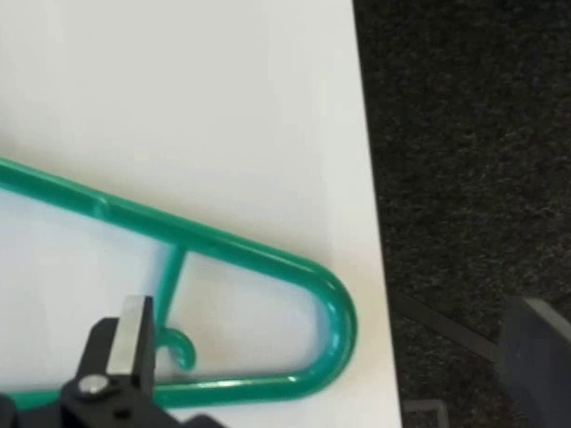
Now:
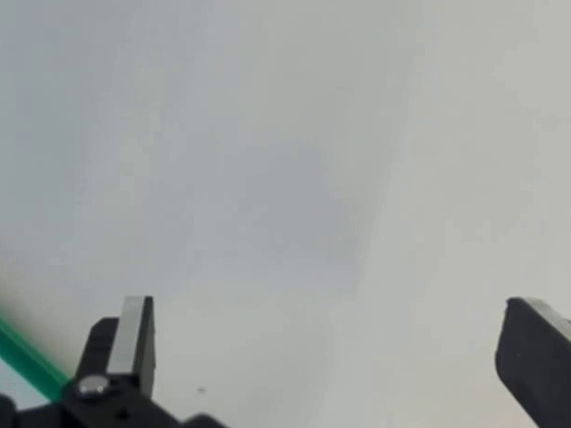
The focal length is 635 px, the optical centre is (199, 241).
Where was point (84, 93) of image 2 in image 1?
out of view
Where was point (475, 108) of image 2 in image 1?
out of view
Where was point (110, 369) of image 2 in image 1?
on the gripper
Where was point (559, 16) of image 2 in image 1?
out of view
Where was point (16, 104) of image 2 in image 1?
out of view
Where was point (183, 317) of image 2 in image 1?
out of view
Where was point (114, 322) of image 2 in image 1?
on the gripper
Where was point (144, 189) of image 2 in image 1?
out of view
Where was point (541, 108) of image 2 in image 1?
out of view
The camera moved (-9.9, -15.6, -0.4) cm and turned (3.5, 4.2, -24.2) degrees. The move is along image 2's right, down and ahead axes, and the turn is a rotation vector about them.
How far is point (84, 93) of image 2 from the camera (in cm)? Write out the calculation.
In image 1: out of view, so can't triangulate
Depth by eye ≈ 19.2 cm
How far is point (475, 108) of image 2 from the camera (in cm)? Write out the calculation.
In image 1: out of view, so can't triangulate
Depth by eye ≈ 19.2 cm
